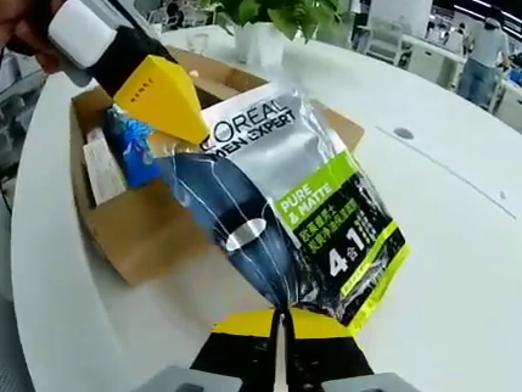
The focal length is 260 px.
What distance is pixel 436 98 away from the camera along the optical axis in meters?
0.589

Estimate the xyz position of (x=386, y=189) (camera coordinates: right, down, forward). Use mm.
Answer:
(151, -7, 285)

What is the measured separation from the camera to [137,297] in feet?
0.599

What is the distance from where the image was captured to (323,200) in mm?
134

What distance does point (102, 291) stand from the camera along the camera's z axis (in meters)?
0.182

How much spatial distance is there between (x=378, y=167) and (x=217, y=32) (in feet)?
4.341

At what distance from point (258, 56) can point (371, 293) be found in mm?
661

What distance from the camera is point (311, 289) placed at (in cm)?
12.0

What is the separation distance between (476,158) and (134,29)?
1.762ft

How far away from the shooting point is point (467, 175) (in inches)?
12.35

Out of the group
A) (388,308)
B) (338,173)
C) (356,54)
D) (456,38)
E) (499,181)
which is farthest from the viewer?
(456,38)

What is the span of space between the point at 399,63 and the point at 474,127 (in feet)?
8.896

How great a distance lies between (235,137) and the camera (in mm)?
125

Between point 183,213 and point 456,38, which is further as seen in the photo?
point 456,38

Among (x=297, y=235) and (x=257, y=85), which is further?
(x=257, y=85)

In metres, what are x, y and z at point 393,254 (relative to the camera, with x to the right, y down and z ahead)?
(0.085, 0.039, 0.147)

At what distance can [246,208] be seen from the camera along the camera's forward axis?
117 millimetres
